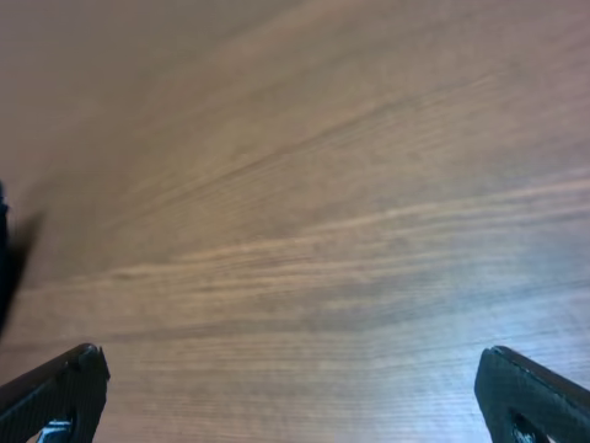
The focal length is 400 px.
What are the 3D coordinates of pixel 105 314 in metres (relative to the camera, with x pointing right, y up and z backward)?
(-0.192, -0.094, -0.400)

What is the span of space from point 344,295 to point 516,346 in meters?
0.111

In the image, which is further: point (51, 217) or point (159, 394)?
point (51, 217)

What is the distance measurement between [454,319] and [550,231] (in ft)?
0.264

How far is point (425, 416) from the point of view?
0.227 m

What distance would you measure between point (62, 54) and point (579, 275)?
2.425ft

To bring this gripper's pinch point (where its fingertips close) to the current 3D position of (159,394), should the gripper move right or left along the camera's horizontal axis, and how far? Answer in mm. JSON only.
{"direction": "left", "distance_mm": 108}

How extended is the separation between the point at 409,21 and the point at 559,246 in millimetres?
288

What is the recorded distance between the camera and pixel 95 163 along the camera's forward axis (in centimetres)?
58.4

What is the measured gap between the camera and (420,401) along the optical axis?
0.760ft

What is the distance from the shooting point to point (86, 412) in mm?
86

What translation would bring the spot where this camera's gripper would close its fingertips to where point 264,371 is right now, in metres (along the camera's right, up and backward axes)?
(-0.021, -0.073, -0.192)

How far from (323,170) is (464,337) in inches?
7.31

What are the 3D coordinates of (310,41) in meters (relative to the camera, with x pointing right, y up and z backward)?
(0.019, 0.220, -0.485)

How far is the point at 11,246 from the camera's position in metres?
0.571

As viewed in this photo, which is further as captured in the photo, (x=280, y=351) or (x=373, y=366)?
(x=280, y=351)

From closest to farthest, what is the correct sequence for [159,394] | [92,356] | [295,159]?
[92,356] → [159,394] → [295,159]

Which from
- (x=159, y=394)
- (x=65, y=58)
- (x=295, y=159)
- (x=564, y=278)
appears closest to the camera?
(x=564, y=278)

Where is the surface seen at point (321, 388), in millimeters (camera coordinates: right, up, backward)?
(17, -109, -262)

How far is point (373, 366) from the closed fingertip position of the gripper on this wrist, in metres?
0.177

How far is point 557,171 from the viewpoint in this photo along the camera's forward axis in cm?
26.4

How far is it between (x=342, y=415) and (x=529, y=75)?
289mm

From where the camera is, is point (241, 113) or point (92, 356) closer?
point (92, 356)

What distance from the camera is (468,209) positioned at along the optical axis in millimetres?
279

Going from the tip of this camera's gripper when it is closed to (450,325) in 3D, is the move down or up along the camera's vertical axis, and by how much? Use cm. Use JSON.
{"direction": "down", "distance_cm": 2.9}

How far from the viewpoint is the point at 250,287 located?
332mm

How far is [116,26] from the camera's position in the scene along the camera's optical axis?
590 millimetres
